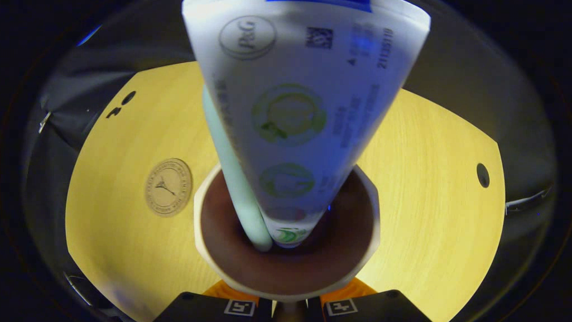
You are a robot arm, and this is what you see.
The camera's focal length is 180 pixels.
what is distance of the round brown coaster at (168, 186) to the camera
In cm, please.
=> 21.3 cm
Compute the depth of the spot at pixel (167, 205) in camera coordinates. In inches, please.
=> 7.9 in
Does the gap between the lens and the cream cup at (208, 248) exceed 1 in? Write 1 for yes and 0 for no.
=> 1
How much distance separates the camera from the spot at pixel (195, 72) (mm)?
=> 325 mm
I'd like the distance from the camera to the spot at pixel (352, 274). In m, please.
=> 0.058 m
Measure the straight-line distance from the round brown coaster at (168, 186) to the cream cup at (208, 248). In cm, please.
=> 20.5 cm
